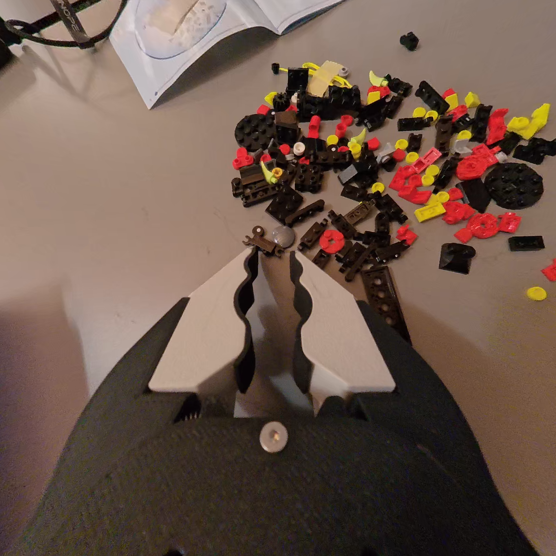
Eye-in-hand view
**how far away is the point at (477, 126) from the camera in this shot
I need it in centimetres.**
16.0 cm

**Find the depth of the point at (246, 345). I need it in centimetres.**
7.5 cm

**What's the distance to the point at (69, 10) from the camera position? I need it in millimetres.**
199 mm

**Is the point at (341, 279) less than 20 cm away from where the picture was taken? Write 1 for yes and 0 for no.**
1

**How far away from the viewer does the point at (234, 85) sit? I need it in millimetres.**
193 mm

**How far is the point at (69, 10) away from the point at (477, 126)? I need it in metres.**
0.340 m

